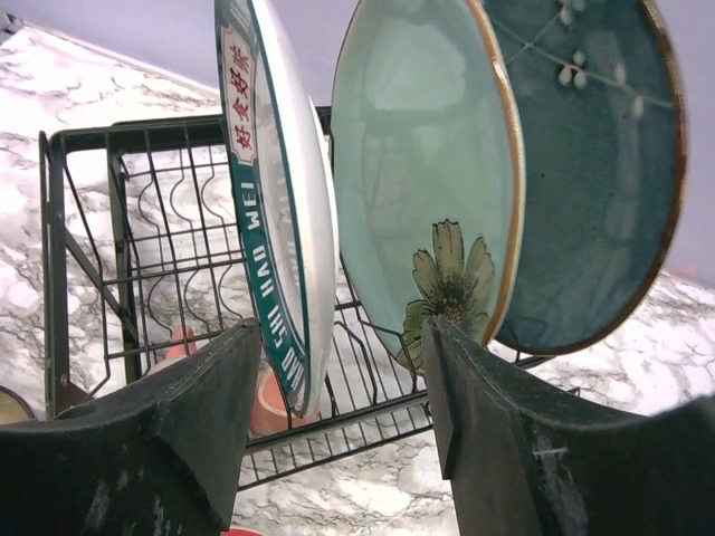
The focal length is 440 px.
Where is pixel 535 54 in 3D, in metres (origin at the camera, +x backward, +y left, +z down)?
(-0.212, -0.085, -0.106)

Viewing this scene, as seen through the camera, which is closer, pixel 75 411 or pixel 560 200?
pixel 75 411

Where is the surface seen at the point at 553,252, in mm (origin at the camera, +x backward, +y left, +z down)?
(-210, -92, -9)

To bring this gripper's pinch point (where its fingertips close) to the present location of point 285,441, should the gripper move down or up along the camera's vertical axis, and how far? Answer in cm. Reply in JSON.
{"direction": "down", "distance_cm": 6.4}

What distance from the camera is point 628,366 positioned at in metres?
0.56

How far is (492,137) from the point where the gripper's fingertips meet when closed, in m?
0.08

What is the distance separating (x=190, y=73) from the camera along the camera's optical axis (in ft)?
2.06

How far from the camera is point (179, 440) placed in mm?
82

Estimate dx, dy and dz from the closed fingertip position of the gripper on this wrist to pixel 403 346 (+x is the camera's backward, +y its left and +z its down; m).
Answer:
(-0.090, -0.029, 0.022)

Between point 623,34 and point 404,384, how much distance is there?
1.296 ft

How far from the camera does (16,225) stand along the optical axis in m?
0.48

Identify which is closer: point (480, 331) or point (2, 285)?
point (480, 331)

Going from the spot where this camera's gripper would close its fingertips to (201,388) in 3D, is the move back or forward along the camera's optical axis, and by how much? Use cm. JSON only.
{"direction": "back", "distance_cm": 5.6}

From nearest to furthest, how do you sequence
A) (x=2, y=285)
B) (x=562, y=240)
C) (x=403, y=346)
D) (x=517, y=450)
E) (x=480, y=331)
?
(x=517, y=450) → (x=480, y=331) → (x=562, y=240) → (x=403, y=346) → (x=2, y=285)

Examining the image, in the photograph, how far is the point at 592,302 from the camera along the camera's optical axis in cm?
19.2

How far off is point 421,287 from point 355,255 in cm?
6.8

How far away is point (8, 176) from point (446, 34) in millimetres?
560

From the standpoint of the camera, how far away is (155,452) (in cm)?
7.3

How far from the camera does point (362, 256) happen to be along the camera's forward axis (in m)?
0.28

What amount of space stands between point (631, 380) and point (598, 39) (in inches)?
20.00

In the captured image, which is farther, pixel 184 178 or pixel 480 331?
pixel 184 178

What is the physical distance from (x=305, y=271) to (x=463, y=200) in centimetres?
9.3

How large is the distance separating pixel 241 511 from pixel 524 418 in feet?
1.35

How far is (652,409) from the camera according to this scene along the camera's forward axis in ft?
1.76

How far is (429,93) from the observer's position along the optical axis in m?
0.19

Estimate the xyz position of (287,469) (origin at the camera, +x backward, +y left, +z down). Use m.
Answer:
(-0.424, 0.072, 0.193)

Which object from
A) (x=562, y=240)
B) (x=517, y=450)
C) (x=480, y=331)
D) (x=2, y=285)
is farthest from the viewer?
(x=2, y=285)
